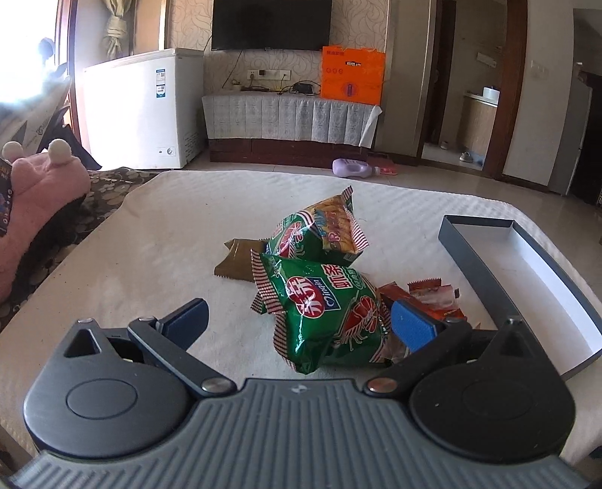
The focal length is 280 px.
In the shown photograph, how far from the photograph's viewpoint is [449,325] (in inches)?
3.75

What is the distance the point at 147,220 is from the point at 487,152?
3.020 meters

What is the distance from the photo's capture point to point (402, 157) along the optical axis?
87.43 inches

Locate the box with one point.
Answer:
(546, 278)

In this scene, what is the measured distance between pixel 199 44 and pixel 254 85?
24.67 inches

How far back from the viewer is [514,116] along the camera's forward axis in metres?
1.871

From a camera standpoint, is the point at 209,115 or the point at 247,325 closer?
the point at 247,325

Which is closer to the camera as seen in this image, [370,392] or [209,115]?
[370,392]

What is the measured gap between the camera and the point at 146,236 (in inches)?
15.14

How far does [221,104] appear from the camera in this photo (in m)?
1.732

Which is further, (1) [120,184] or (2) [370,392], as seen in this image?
(1) [120,184]

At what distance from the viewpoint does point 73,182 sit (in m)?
0.382

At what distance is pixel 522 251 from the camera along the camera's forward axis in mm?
385

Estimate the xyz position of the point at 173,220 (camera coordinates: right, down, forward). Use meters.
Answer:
(-0.207, -0.024, 0.426)

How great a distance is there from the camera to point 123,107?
1.511 m

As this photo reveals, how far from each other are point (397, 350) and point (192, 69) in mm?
2089

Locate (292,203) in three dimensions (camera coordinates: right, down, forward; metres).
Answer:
(-0.013, -0.056, 0.494)

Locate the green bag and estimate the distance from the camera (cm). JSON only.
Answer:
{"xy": [324, 316], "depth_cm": 19.6}

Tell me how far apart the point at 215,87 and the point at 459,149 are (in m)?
2.955
